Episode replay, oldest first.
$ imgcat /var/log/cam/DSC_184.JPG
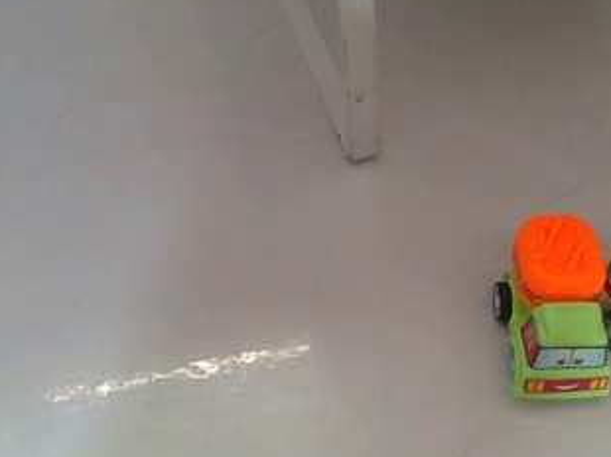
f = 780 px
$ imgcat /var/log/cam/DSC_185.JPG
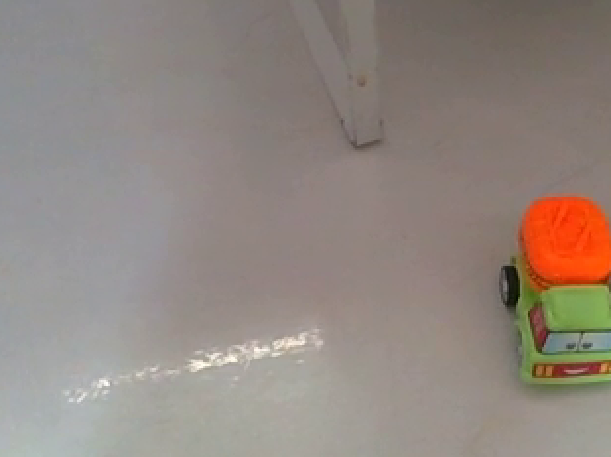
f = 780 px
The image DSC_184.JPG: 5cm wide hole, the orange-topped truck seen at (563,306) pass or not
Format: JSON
{"result": true}

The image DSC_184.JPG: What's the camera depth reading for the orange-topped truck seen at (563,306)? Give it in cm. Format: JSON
{"result_cm": 22.4}

